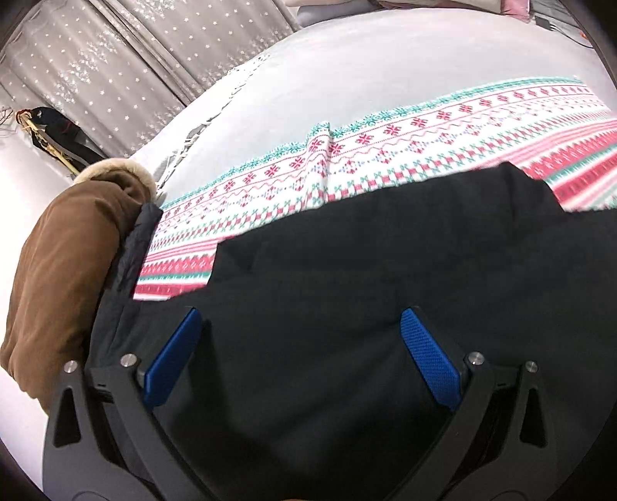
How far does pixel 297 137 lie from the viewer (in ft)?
0.769

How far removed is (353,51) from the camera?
0.342 meters

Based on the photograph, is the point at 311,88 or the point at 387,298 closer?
the point at 387,298

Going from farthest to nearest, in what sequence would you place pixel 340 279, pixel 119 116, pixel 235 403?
pixel 119 116 > pixel 340 279 > pixel 235 403

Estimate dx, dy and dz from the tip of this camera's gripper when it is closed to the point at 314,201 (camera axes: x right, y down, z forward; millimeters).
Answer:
(10, -66, 35)

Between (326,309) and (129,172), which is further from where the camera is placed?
(129,172)

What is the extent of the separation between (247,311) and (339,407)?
0.068 metres

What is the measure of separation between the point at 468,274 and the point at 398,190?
0.210 ft

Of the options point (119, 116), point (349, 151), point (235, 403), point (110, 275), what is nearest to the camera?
point (235, 403)

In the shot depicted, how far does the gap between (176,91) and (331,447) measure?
2168mm

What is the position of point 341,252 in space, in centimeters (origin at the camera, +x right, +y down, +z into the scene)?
(2.1, 0.4, 12.6)

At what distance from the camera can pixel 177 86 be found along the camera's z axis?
1412mm

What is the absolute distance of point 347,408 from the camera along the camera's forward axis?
8.1 cm

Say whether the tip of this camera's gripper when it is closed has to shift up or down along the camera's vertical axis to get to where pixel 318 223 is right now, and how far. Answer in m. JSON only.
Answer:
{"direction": "up", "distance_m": 0.047}

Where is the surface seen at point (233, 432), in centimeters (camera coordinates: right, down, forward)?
(-3.1, 8.5, 7.9)

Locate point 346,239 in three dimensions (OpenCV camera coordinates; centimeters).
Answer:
(2.4, -0.3, 12.8)

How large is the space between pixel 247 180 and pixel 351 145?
0.109m

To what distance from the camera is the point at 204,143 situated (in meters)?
0.396

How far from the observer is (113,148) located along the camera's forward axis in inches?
52.87

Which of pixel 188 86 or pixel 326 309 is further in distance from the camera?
pixel 188 86

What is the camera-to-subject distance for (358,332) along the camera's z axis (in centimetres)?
10.1

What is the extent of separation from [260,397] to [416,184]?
0.142 metres

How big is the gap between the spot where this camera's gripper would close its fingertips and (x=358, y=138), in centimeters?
14.7

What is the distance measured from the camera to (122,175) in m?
0.286

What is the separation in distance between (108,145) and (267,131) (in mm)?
1931

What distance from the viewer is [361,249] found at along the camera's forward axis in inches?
4.81

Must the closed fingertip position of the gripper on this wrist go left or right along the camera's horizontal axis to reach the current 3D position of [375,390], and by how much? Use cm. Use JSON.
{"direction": "right", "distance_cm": 3.2}
